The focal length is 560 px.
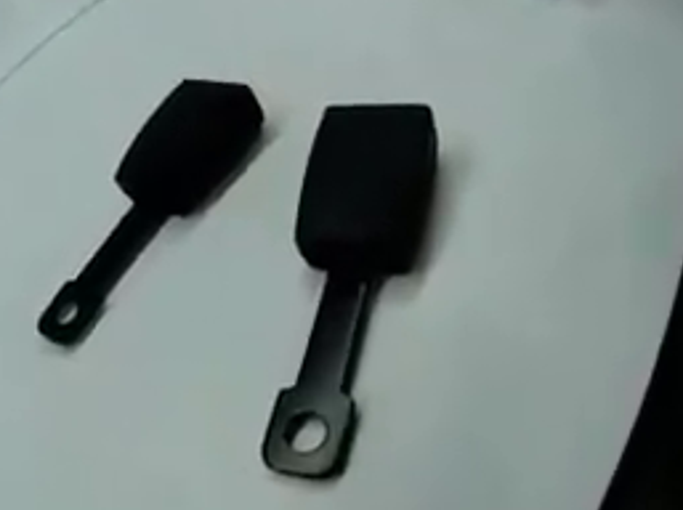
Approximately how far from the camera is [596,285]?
0.657 ft

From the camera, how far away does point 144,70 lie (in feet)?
1.229

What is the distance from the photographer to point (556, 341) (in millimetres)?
191

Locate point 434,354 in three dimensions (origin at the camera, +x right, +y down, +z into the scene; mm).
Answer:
(34, 35, 198)

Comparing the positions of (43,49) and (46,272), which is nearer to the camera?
(46,272)

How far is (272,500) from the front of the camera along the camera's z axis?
0.176 metres

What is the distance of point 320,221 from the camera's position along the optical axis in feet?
0.711

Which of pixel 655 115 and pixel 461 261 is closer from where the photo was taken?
pixel 461 261

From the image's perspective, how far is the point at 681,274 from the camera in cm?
19.4

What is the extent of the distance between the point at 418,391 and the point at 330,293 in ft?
0.169

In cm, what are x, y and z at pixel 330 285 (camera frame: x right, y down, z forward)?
(-0.4, 1.2, 21.8)

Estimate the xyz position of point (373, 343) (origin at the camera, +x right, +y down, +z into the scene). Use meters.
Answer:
(0.012, 0.033, 0.206)

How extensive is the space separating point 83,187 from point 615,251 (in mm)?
280

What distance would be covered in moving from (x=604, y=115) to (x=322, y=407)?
196 mm

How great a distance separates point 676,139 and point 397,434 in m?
0.193

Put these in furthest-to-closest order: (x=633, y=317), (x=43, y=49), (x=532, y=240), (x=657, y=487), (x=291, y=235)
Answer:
(x=43, y=49) → (x=291, y=235) → (x=532, y=240) → (x=633, y=317) → (x=657, y=487)

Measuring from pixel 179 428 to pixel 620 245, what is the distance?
0.616 feet

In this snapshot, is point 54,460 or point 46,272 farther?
point 46,272

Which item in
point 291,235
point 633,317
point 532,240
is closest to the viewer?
point 633,317

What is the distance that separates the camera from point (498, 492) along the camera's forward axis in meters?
0.163

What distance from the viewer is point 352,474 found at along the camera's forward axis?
0.177 metres

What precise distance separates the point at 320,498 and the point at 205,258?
4.78 inches

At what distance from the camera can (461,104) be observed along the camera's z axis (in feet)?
0.908
